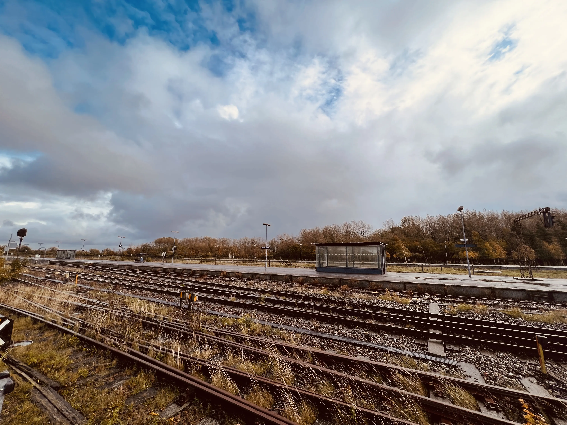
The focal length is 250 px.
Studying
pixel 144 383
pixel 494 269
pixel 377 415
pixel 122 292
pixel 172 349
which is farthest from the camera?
pixel 494 269

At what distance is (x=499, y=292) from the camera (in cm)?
1666

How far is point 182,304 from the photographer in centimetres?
1255

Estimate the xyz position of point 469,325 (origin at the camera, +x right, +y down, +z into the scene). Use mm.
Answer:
(6946, 4200, 9195)

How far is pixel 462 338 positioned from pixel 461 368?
7.49ft

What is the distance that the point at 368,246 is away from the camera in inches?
998

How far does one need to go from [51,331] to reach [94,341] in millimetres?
2839

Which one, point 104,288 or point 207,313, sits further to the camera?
point 104,288

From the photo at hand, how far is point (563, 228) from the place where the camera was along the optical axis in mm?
56844

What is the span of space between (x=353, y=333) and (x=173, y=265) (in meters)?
42.6

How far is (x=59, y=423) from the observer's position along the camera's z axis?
3834 mm

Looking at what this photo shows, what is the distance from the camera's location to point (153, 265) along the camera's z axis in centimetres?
4381

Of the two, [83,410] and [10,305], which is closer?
[83,410]

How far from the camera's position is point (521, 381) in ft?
18.5

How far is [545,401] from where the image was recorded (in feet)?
14.7

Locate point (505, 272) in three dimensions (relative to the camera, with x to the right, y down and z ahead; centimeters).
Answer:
(3281, 884, 3647)

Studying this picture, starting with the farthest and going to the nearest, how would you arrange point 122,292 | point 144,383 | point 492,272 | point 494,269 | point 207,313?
point 494,269 → point 492,272 → point 122,292 → point 207,313 → point 144,383

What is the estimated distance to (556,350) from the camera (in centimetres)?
767

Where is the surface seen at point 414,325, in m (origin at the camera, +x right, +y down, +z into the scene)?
(5.16, 4.45, 9.71)

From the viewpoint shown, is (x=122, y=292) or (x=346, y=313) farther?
(x=122, y=292)

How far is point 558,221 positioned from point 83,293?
276 ft

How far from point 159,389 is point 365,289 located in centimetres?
1663

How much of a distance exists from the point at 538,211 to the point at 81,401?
31.3 metres
